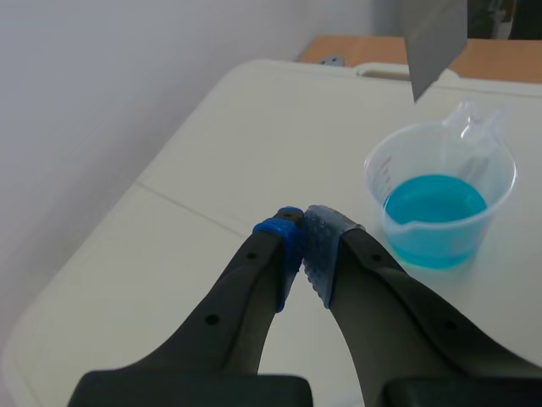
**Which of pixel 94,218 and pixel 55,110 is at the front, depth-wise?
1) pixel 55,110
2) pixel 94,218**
1

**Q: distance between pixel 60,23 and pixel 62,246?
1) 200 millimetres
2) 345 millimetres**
2

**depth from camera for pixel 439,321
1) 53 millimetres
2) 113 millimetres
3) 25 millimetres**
1

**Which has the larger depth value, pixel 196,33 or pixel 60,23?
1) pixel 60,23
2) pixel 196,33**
2

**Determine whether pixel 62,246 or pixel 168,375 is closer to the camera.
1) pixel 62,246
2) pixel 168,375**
2

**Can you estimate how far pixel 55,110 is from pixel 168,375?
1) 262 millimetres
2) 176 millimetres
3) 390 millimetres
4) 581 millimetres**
4

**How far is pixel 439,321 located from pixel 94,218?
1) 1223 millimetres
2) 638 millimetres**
2

